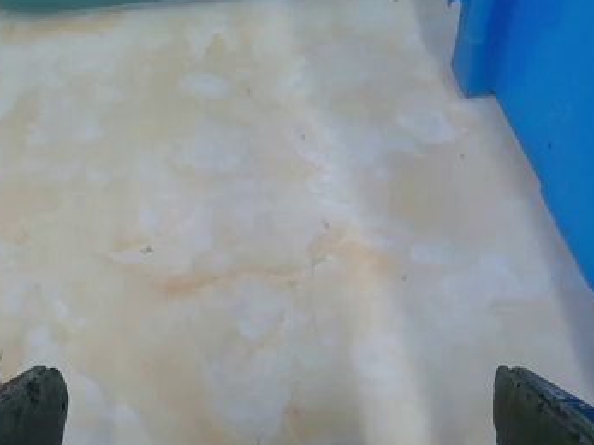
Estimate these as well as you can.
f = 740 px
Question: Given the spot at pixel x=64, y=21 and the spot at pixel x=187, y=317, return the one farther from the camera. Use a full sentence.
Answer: Of the spot at pixel x=64, y=21 and the spot at pixel x=187, y=317, the more remote from the camera is the spot at pixel x=64, y=21.

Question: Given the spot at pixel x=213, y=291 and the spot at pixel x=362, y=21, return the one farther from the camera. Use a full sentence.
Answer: Of the spot at pixel x=213, y=291 and the spot at pixel x=362, y=21, the more remote from the camera is the spot at pixel x=362, y=21.

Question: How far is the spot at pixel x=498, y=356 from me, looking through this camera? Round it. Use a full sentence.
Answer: The distance from the camera to the spot at pixel x=498, y=356 is 8 inches.

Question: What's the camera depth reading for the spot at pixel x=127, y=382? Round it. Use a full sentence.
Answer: From the lens, the spot at pixel x=127, y=382 is about 8 inches away.

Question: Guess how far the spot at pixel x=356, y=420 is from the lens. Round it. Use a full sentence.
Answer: From the lens, the spot at pixel x=356, y=420 is about 8 inches away.

